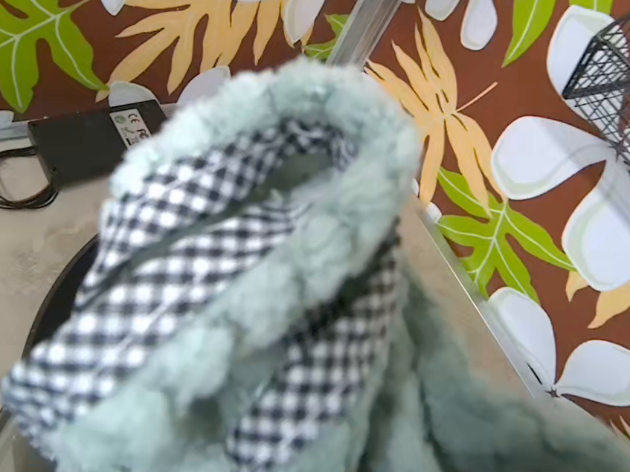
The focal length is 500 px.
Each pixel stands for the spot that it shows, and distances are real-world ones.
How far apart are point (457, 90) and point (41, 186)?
0.48 m

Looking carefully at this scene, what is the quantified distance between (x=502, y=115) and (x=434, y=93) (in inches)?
3.92

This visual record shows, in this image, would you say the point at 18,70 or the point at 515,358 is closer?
the point at 18,70

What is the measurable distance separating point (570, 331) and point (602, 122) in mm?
218

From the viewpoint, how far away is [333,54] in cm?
72.6

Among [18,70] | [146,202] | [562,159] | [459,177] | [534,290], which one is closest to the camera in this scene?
[146,202]

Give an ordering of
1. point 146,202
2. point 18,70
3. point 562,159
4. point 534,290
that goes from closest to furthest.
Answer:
point 146,202 → point 18,70 → point 562,159 → point 534,290

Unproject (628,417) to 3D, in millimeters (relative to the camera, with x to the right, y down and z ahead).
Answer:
(316, 167, 564)

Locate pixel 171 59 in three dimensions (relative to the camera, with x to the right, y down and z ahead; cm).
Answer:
(-17.4, -19.9, 57.2)

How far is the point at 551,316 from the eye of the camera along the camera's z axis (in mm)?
602

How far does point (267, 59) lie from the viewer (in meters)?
0.67

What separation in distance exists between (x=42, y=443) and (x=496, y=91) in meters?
0.60

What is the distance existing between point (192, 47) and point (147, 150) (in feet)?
1.83

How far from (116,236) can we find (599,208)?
55.9 centimetres

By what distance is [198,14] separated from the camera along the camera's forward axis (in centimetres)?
53.5

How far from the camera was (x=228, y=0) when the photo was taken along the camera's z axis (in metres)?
0.54

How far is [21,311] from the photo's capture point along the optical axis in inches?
16.12

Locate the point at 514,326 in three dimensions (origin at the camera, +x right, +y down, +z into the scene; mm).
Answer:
(238, 97, 646)

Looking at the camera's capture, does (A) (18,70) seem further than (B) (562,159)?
No

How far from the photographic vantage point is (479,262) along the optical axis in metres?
0.66

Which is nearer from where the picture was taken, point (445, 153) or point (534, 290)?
point (534, 290)

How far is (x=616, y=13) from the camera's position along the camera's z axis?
1.528 ft

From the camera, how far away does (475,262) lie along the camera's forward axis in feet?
2.19
